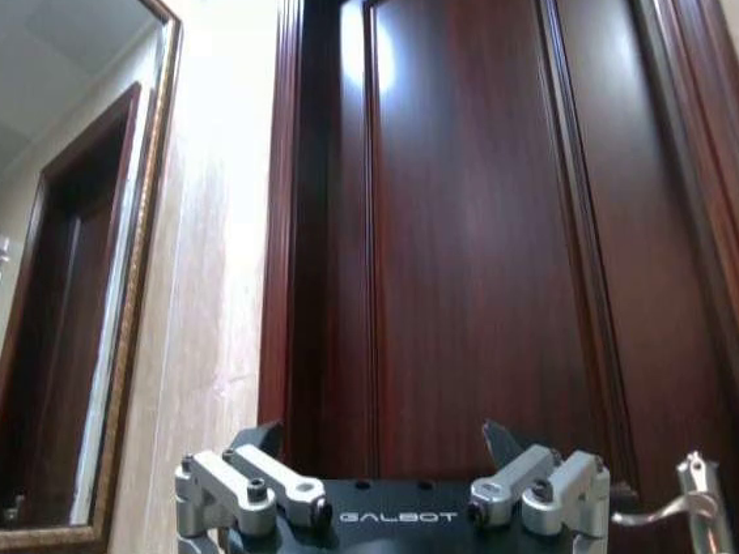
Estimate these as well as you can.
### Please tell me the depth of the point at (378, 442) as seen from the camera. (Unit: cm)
The camera is 80.0 centimetres from the point at (378, 442).

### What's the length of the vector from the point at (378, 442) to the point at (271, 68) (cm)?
Around 76.1 centimetres.

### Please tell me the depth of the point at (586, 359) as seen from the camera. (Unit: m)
Looks like 0.640 metres.

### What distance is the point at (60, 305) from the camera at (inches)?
Approximately 67.4 inches.

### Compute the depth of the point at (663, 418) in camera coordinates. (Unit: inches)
Somewhere near 22.3 inches.

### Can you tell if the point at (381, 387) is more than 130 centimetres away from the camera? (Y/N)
N

